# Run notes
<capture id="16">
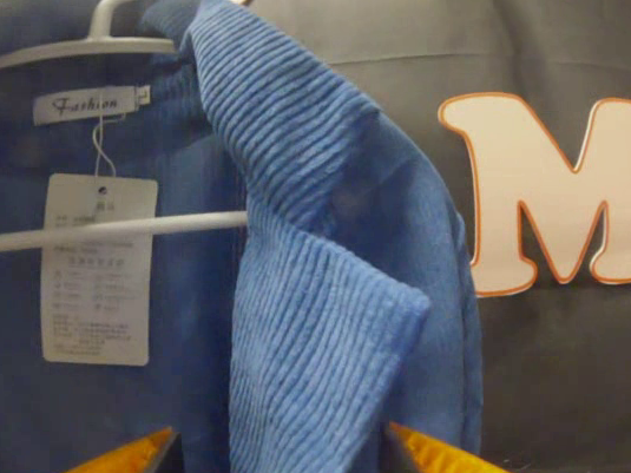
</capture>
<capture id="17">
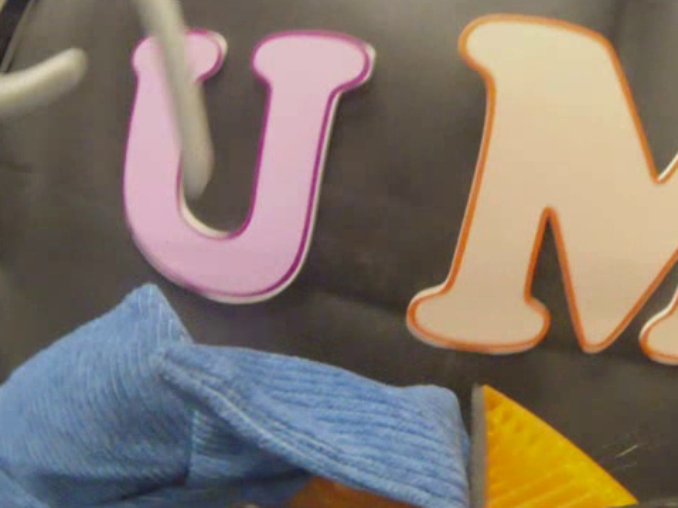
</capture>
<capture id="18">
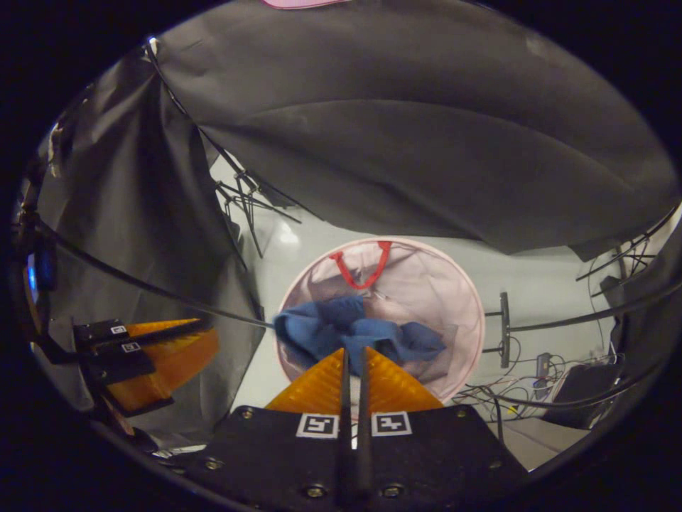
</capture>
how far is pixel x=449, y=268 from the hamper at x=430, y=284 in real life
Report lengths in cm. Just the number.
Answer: 9.4
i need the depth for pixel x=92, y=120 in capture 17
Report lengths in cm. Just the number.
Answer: 46.3
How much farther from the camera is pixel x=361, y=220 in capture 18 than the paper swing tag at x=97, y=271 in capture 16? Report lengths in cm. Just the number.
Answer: 75.2
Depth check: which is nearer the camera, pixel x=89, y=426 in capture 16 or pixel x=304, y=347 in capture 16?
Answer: pixel x=304, y=347 in capture 16
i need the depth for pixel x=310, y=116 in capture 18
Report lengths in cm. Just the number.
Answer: 40.3
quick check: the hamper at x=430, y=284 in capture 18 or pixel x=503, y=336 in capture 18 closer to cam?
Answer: hamper at x=430, y=284 in capture 18
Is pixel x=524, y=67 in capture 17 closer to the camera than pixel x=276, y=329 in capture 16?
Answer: no
